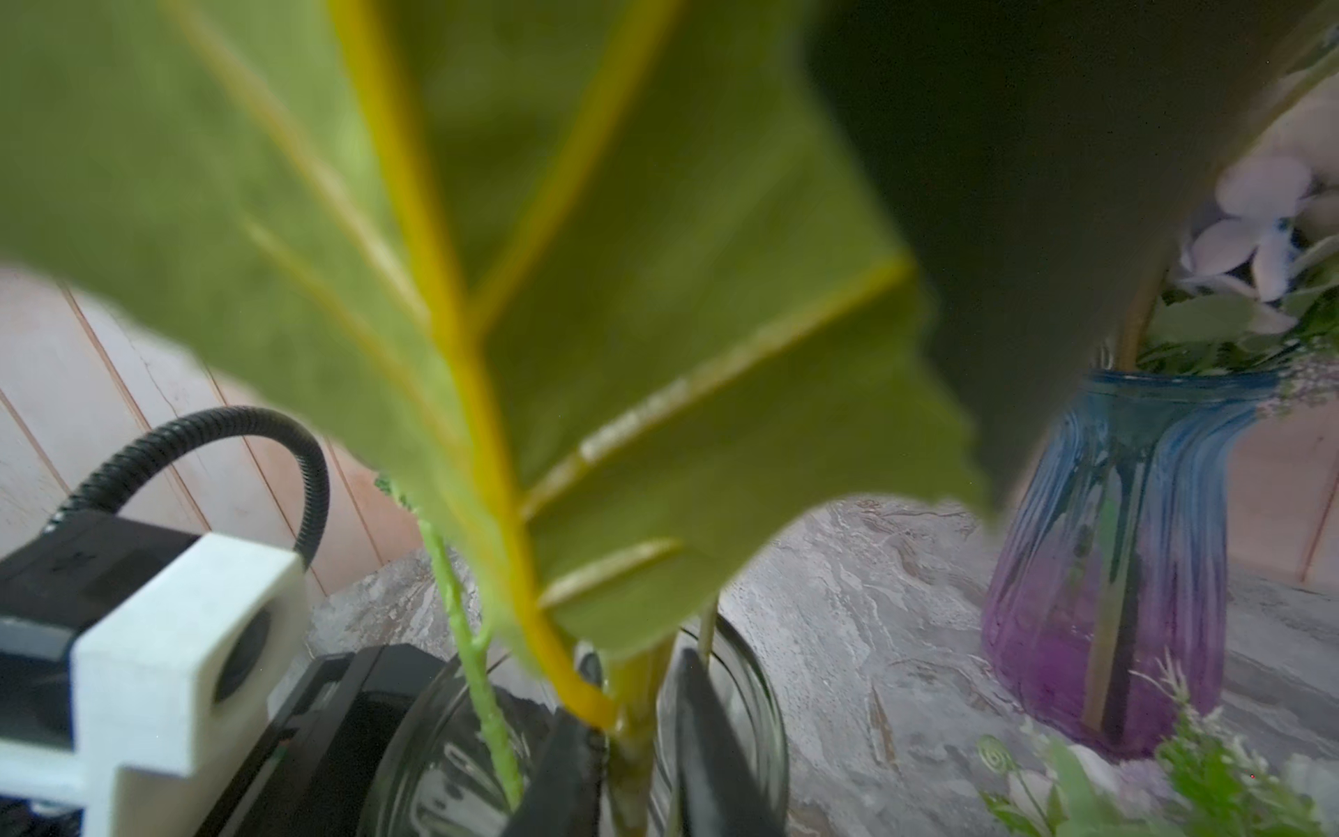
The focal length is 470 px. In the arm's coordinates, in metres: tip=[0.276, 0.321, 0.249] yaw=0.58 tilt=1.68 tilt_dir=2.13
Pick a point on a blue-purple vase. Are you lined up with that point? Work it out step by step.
Blue-purple vase: pixel (1116, 580)
Spot straight below the gripper: below the image
Offset right in the image ≈ 0.235 m
Offset up in the image ≈ 0.145 m
Image right, in the arm's axes = (cos(yaw), sin(yaw)) = (cos(0.58), sin(0.58)) = (0.836, 0.548)
Image up, in the arm's axes = (-sin(yaw), cos(yaw)) = (-0.548, 0.836)
Move = offset right * image right + offset up * image up = 0.235 * (0.836, 0.548) + 0.145 * (-0.548, 0.836) = (0.117, 0.250) m
Goal = tip + move = (0.276, 0.321) + (0.117, 0.250) = (0.393, 0.571) m
Length of the move = sqrt(0.117^2 + 0.250^2) = 0.276 m
Lined up (within 0.02 m)? 0.276 >= 0.02, so no
